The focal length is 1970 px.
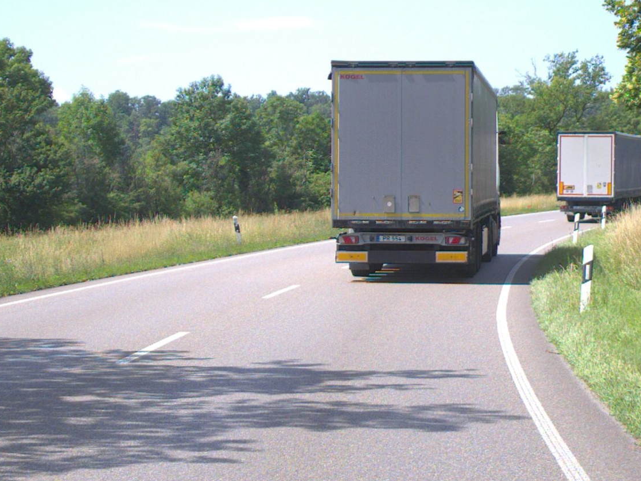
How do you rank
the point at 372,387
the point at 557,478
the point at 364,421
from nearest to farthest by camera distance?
1. the point at 557,478
2. the point at 364,421
3. the point at 372,387

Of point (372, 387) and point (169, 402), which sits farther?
point (372, 387)

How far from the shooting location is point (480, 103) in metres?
34.0

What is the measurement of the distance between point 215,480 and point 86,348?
9369mm

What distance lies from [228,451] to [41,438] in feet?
4.40

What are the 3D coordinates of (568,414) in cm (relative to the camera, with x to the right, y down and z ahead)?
(181, 126, 1428)

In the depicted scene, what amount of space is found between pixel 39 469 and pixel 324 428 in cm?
258

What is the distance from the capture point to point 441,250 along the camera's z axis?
3497 centimetres

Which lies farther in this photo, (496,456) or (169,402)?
(169,402)

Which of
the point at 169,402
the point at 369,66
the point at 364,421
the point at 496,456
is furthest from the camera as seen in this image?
the point at 369,66

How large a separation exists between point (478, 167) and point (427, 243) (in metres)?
1.68

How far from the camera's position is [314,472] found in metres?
11.2

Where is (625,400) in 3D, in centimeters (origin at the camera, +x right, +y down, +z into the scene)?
(226, 118, 1450)

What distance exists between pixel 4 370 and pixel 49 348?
8.24 ft

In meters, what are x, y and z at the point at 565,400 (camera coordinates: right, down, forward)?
(1.90, 1.24, 15.24)

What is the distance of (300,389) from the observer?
15996 mm

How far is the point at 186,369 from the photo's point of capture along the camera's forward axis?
58.1 feet

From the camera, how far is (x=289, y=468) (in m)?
11.2

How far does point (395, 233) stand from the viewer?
3444 centimetres

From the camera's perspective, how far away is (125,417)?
14037mm

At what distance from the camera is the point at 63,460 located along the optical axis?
454 inches

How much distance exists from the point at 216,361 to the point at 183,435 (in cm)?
575

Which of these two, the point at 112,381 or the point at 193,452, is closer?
the point at 193,452
